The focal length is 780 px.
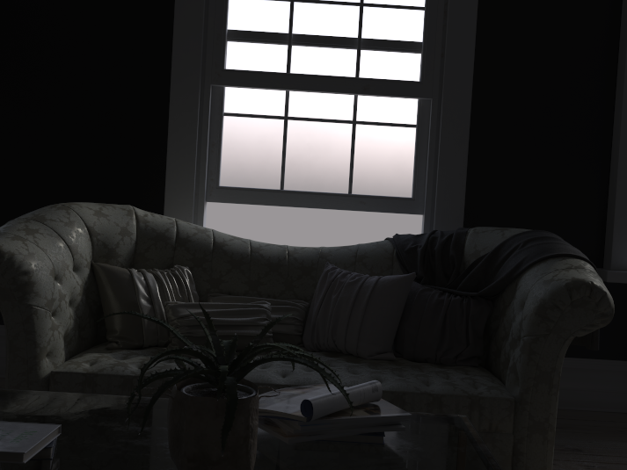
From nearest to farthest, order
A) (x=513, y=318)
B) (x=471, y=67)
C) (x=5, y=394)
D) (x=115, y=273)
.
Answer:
(x=5, y=394) → (x=513, y=318) → (x=115, y=273) → (x=471, y=67)

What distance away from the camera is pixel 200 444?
5.34 ft

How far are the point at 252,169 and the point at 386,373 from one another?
74.7 inches

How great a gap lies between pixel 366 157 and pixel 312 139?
14.0 inches

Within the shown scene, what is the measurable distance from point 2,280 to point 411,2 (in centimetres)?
292

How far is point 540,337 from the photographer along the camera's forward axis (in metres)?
3.26

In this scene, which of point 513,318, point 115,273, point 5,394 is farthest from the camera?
point 115,273

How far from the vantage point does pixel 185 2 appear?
4779 millimetres

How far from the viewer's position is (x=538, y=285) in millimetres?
3413

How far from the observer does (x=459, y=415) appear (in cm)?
235

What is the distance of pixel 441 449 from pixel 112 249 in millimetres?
2498

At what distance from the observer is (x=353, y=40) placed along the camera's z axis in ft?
15.8

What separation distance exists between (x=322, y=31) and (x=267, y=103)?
556 mm

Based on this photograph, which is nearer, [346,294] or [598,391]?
[346,294]

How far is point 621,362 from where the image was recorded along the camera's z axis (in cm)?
491

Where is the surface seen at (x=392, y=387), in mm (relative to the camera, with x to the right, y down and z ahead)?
(339, 655, 3321)

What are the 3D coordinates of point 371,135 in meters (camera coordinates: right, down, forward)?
(0.37, -0.62, 4.88)

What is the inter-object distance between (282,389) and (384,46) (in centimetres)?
313

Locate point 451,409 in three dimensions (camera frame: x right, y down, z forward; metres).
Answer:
(0.58, 0.74, 3.27)

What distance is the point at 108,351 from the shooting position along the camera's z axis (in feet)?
12.2

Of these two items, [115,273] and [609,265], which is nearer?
[115,273]

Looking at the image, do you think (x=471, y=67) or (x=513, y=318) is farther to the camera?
(x=471, y=67)

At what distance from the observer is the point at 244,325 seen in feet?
12.5
